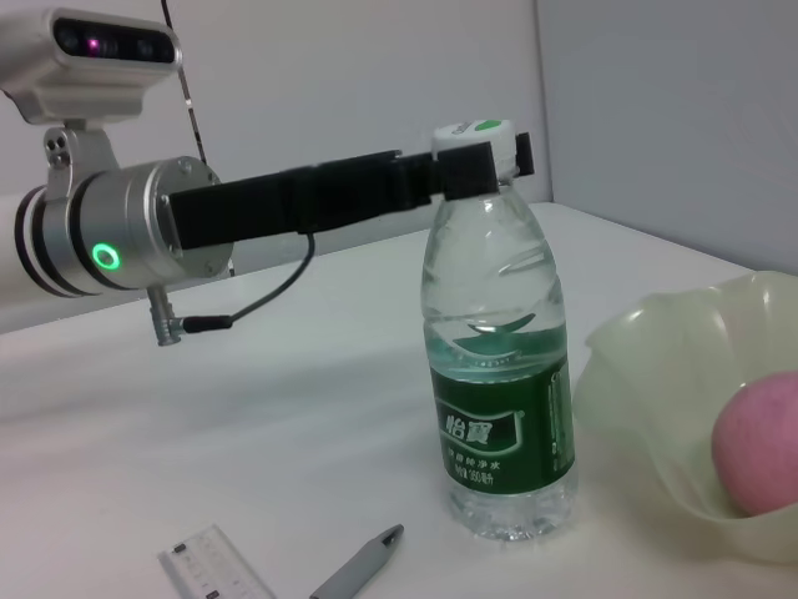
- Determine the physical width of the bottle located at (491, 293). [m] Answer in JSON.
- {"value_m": 0.058}
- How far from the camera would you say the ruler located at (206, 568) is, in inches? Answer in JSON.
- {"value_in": 13.6}
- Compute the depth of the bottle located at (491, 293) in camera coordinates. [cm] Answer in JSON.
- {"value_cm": 29.3}
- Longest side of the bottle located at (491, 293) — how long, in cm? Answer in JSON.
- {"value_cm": 17.9}
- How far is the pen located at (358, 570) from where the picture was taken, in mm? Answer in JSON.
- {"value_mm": 320}
